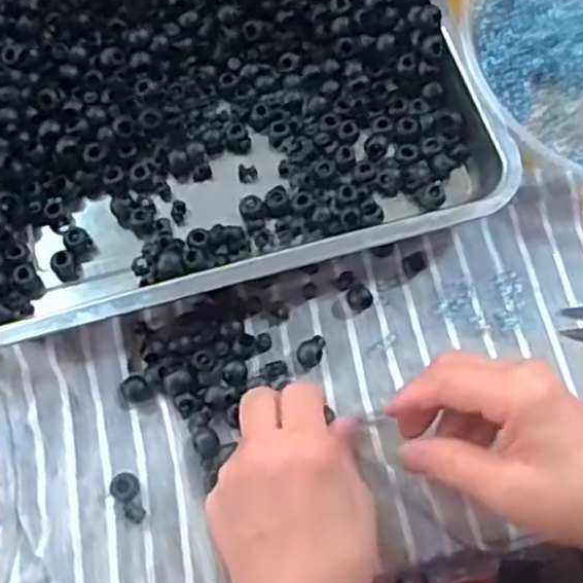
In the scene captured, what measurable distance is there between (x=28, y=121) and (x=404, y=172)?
236mm

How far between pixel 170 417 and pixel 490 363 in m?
0.186

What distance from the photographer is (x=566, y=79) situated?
50.0 centimetres

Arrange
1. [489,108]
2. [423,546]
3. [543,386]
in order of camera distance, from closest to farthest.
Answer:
1. [543,386]
2. [423,546]
3. [489,108]

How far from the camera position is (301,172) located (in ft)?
1.566

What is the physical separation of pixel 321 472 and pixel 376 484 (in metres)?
0.080

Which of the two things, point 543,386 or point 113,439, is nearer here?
point 543,386

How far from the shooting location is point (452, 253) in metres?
0.471

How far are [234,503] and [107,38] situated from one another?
0.312 m

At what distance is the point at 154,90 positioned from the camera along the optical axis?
0.481m

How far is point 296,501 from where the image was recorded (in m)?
0.356

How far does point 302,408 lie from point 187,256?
0.122 meters

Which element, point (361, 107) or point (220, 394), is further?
point (361, 107)

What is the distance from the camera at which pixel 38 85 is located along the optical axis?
483 millimetres

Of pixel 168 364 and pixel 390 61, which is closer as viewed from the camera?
pixel 168 364

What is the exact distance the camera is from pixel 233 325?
449mm

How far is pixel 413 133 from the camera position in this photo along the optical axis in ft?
1.595

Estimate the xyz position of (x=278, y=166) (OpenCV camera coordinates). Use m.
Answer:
(-0.009, -0.082, 0.491)

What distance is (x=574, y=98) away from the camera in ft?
1.634

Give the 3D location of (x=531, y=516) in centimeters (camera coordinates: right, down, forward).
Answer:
(10.6, 9.9, 34.0)

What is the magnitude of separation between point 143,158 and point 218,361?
0.460 ft

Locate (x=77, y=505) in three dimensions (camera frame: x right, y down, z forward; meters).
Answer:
(-0.117, 0.117, 0.424)

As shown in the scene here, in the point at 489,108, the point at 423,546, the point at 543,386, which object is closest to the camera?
the point at 543,386
